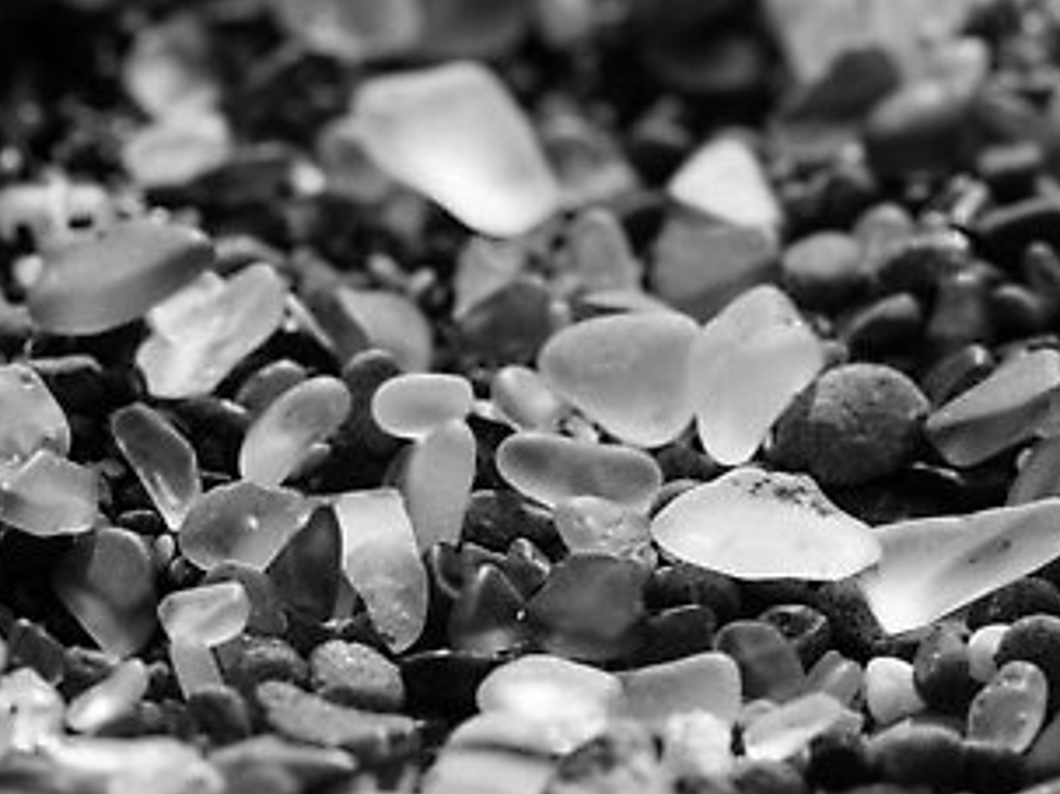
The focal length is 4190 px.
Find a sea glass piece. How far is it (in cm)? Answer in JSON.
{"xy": [764, 529], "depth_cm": 26.4}
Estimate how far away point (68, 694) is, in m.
0.257
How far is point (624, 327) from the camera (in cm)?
27.8
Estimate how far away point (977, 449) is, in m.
0.274
